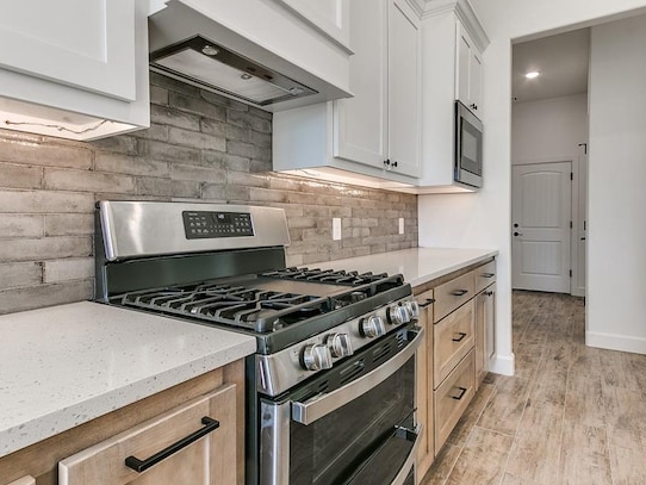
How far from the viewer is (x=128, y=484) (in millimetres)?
637

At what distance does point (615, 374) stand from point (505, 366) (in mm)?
813

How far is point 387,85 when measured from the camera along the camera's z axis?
2099 millimetres

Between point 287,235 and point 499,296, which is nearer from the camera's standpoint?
point 287,235

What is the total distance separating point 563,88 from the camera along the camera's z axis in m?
5.34

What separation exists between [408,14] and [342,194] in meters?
1.09

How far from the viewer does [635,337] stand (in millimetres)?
3398

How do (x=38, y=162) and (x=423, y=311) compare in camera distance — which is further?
(x=423, y=311)

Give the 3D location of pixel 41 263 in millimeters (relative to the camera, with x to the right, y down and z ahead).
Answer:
(-734, 56, 1119)

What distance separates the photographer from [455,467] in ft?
6.04

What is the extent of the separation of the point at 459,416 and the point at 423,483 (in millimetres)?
451

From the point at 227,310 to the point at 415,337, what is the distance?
67 cm

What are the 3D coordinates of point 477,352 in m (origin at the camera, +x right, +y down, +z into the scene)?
(0.92, 0.65, 2.41)

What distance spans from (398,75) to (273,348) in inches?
73.2

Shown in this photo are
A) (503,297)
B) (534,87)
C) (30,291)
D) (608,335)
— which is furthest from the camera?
(534,87)

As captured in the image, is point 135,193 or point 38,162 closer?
point 38,162

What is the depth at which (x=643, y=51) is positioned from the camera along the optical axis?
3322 mm

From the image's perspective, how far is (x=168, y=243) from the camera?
132cm

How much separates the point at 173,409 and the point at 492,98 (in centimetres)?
305

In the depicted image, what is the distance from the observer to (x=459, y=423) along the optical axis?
223cm

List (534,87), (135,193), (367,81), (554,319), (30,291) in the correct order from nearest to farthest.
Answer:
(30,291) < (135,193) < (367,81) < (554,319) < (534,87)

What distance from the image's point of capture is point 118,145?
50.7 inches

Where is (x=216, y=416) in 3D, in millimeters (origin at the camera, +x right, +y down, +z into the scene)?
(-193, 316, 765)
